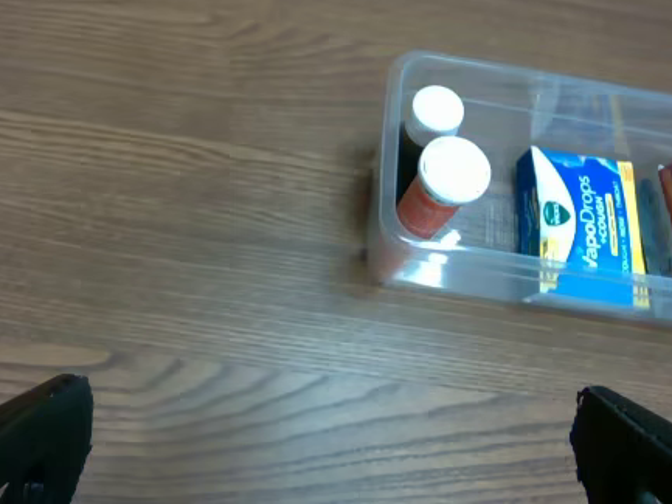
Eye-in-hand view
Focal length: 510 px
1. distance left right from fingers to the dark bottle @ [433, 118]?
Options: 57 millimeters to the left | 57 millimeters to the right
57 millimeters to the right
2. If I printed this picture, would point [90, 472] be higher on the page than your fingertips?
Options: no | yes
no
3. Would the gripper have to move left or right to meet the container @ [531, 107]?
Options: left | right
right
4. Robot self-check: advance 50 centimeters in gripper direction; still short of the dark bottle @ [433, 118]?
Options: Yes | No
No
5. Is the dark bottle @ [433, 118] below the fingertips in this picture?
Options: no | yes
no
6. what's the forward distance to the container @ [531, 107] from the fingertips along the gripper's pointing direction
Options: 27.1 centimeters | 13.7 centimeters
27.1 centimeters
